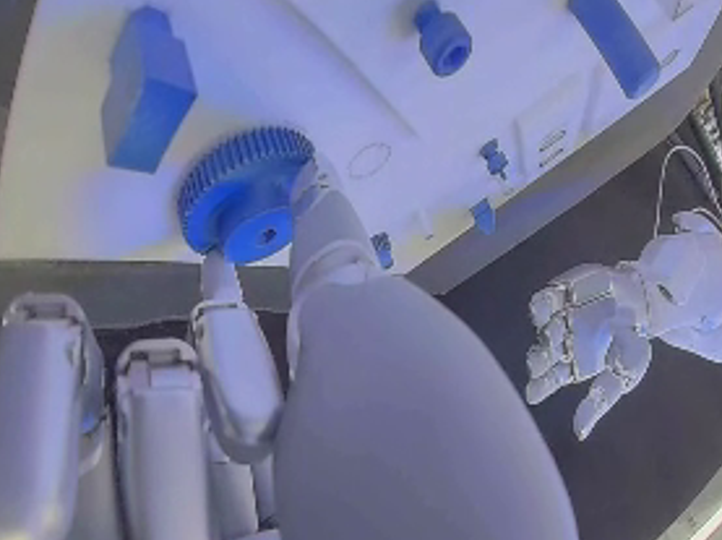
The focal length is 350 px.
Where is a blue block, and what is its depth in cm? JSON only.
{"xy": [152, 90], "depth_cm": 5.7}
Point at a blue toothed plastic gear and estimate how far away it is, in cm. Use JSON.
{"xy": [235, 199], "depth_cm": 11.9}
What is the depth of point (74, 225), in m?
0.108
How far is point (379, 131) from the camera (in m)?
0.147
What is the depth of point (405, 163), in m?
0.182
